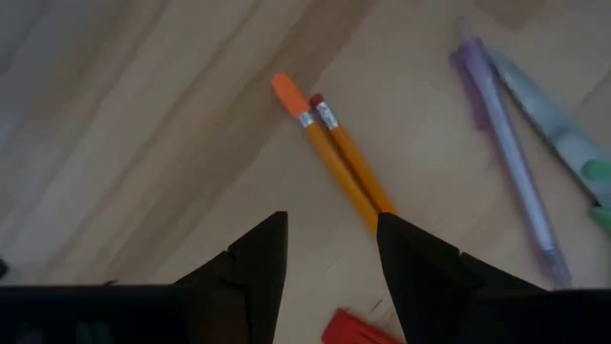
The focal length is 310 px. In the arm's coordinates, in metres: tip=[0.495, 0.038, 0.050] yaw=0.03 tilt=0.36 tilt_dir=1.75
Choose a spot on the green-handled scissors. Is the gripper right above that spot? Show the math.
Green-handled scissors: pixel (586, 159)
Spot straight below the gripper: (332, 211)
Error right in the image ≈ 0.131 m
Error up in the image ≈ 0.028 m
Image right, in the arm's axes = (cos(yaw), sin(yaw)) = (cos(0.03), sin(0.03)) = (1.000, 0.030)
Image up, in the arm's axes = (-sin(yaw), cos(yaw)) = (-0.030, 1.000)
Move = error right * image right + error up * image up = 0.131 * (1.000, 0.030) + 0.028 * (-0.030, 1.000) = (0.130, 0.032) m
New position = tip + move = (0.495, 0.038) + (0.130, 0.032) = (0.625, 0.070) m
Length of the move = sqrt(0.130^2 + 0.032^2) = 0.134 m
Lined up (within 0.02 m)? 0.134 >= 0.02, so no
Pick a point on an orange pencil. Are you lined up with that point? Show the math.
Orange pencil: pixel (289, 95)
Spot straight below the gripper: (332, 211)
Error right in the image ≈ -0.022 m
Error up in the image ≈ 0.062 m
Image right, in the arm's axes = (cos(yaw), sin(yaw)) = (cos(0.03), sin(0.03)) = (1.000, 0.030)
Image up, in the arm's axes = (-sin(yaw), cos(yaw)) = (-0.030, 1.000)
Move = error right * image right + error up * image up = -0.022 * (1.000, 0.030) + 0.062 * (-0.030, 1.000) = (-0.024, 0.061) m
New position = tip + move = (0.495, 0.038) + (-0.024, 0.061) = (0.471, 0.099) m
Length of the move = sqrt((-0.024)^2 + 0.061^2) = 0.066 m
Lined up (within 0.02 m)? 0.066 >= 0.02, so no
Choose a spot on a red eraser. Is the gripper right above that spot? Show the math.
Red eraser: pixel (348, 331)
Spot straight below the gripper: (332, 211)
Error right in the image ≈ 0.009 m
Error up in the image ≈ -0.066 m
Image right, in the arm's axes = (cos(yaw), sin(yaw)) = (cos(0.03), sin(0.03)) = (1.000, 0.030)
Image up, in the arm's axes = (-sin(yaw), cos(yaw)) = (-0.030, 1.000)
Move = error right * image right + error up * image up = 0.009 * (1.000, 0.030) + (-0.066) * (-0.030, 1.000) = (0.011, -0.066) m
New position = tip + move = (0.495, 0.038) + (0.011, -0.066) = (0.506, -0.028) m
Length of the move = sqrt(0.011^2 + (-0.066)^2) = 0.067 m
Lined up (within 0.02 m)? 0.067 >= 0.02, so no
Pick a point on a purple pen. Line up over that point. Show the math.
Purple pen: pixel (474, 57)
Spot straight below the gripper: (332, 211)
Error right in the image ≈ 0.073 m
Error up in the image ≈ 0.082 m
Image right, in the arm's axes = (cos(yaw), sin(yaw)) = (cos(0.03), sin(0.03)) = (1.000, 0.030)
Image up, in the arm's axes = (-sin(yaw), cos(yaw)) = (-0.030, 1.000)
Move = error right * image right + error up * image up = 0.073 * (1.000, 0.030) + 0.082 * (-0.030, 1.000) = (0.071, 0.084) m
New position = tip + move = (0.495, 0.038) + (0.071, 0.084) = (0.566, 0.122) m
Length of the move = sqrt(0.071^2 + 0.084^2) = 0.110 m
Lined up to begin with (within 0.02 m)? 0.110 >= 0.02, so no
